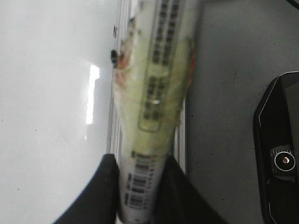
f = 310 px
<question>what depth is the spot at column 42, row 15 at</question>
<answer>approximately 9.0 in</answer>
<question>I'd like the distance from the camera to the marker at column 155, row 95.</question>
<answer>approximately 3.0 in</answer>
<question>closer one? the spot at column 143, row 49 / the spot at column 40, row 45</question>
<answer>the spot at column 143, row 49</answer>
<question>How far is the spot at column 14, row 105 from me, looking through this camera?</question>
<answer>approximately 8.2 in</answer>
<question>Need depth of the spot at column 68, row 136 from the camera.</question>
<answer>approximately 8.5 in</answer>
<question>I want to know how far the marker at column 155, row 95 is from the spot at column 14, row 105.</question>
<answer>approximately 6.3 in</answer>
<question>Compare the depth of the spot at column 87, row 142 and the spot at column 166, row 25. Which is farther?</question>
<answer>the spot at column 87, row 142</answer>
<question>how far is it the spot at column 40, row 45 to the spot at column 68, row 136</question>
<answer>approximately 2.7 in</answer>
